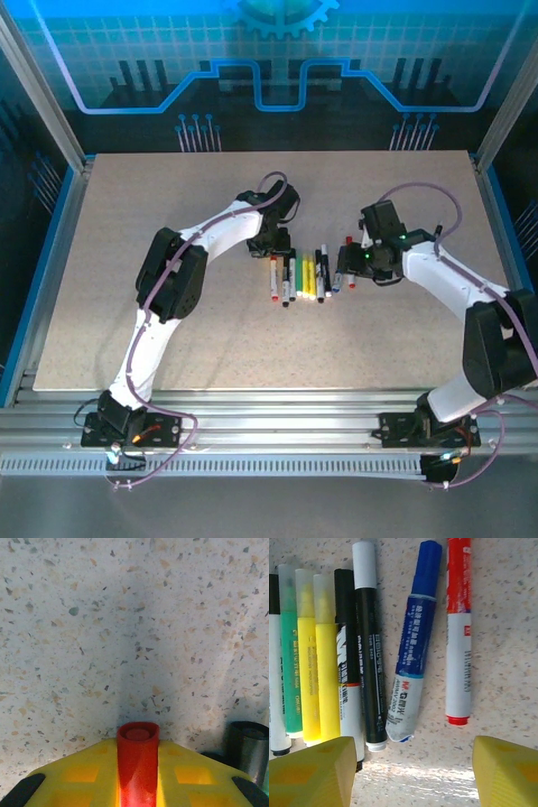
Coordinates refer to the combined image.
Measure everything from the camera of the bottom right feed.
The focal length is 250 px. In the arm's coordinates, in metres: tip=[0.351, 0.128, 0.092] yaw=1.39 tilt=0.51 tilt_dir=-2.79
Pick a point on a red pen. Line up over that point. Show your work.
Red pen: pixel (459, 627)
Spot straight below the gripper: (443, 707)
Gap right in the picture ≈ 0.011 m
Gap up in the picture ≈ 0.050 m
Picture right, in the arm's axes = (cos(yaw), sin(yaw)) = (cos(1.39), sin(1.39)) = (0.180, 0.984)
Picture up, in the arm's axes = (-sin(yaw), cos(yaw)) = (-0.984, 0.180)
Move = gap right * picture right + gap up * picture up = 0.011 * (0.180, 0.984) + 0.050 * (-0.984, 0.180) = (-0.047, 0.020) m
New position = tip + move = (0.351, 0.128) + (-0.047, 0.020) = (0.304, 0.148) m
Length of the move = sqrt((-0.047)^2 + 0.020^2) = 0.051 m
Lined up before the move (within 0.02 m)? 0.051 >= 0.02, so no
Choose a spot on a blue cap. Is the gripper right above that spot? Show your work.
Blue cap: pixel (427, 567)
Spot straight below the gripper: (443, 707)
Gap right in the picture ≈ -0.008 m
Gap up in the picture ≈ 0.088 m
Picture right, in the arm's axes = (cos(yaw), sin(yaw)) = (cos(1.39), sin(1.39)) = (0.180, 0.984)
Picture up, in the arm's axes = (-sin(yaw), cos(yaw)) = (-0.984, 0.180)
Move = gap right * picture right + gap up * picture up = -0.008 * (0.180, 0.984) + 0.088 * (-0.984, 0.180) = (-0.088, 0.008) m
New position = tip + move = (0.351, 0.128) + (-0.088, 0.008) = (0.263, 0.136) m
Length of the move = sqrt((-0.088)^2 + 0.008^2) = 0.088 m
Lined up (within 0.02 m)? 0.088 >= 0.02, so no
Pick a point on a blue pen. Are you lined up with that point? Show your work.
Blue pen: pixel (412, 659)
Spot straight below the gripper: (443, 707)
Gap right in the picture ≈ -0.018 m
Gap up in the picture ≈ 0.031 m
Picture right, in the arm's axes = (cos(yaw), sin(yaw)) = (cos(1.39), sin(1.39)) = (0.180, 0.984)
Picture up, in the arm's axes = (-sin(yaw), cos(yaw)) = (-0.984, 0.180)
Move = gap right * picture right + gap up * picture up = -0.018 * (0.180, 0.984) + 0.031 * (-0.984, 0.180) = (-0.034, -0.012) m
New position = tip + move = (0.351, 0.128) + (-0.034, -0.012) = (0.317, 0.116) m
Length of the move = sqrt((-0.034)^2 + (-0.012)^2) = 0.036 m
Lined up (within 0.02 m)? 0.036 >= 0.02, so no
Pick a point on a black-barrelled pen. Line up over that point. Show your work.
Black-barrelled pen: pixel (371, 665)
Spot straight below the gripper: (443, 707)
Gap right in the picture ≈ -0.049 m
Gap up in the picture ≈ 0.027 m
Picture right, in the arm's axes = (cos(yaw), sin(yaw)) = (cos(1.39), sin(1.39)) = (0.180, 0.984)
Picture up, in the arm's axes = (-sin(yaw), cos(yaw)) = (-0.984, 0.180)
Move = gap right * picture right + gap up * picture up = -0.049 * (0.180, 0.984) + 0.027 * (-0.984, 0.180) = (-0.035, -0.043) m
New position = tip + move = (0.351, 0.128) + (-0.035, -0.043) = (0.316, 0.085) m
Length of the move = sqrt((-0.035)^2 + (-0.043)^2) = 0.055 m
Lined up before the move (within 0.02 m)? 0.055 >= 0.02, so no
